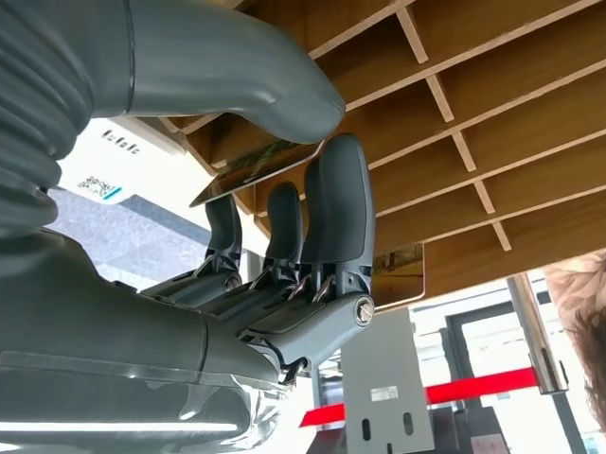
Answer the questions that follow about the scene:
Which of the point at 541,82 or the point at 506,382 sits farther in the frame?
the point at 506,382

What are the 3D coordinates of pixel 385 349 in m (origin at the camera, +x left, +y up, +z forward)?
(-0.218, -0.322, 1.050)

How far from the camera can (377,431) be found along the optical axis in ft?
3.130

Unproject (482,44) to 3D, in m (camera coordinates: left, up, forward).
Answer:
(-0.063, 0.064, 0.140)

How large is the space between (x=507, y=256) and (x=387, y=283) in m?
0.066

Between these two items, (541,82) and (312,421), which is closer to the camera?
(541,82)

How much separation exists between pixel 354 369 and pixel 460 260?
90.9cm

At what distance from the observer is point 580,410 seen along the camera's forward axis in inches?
117.07

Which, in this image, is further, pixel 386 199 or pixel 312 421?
pixel 312 421

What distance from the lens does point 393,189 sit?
7.64 inches

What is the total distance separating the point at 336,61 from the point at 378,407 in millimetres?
975

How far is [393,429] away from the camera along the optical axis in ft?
3.097

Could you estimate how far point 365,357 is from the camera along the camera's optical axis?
1.057 metres

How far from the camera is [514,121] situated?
173mm

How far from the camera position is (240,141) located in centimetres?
18.3

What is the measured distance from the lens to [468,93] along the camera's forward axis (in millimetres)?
163

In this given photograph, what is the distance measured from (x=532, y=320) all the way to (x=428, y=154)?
1041mm
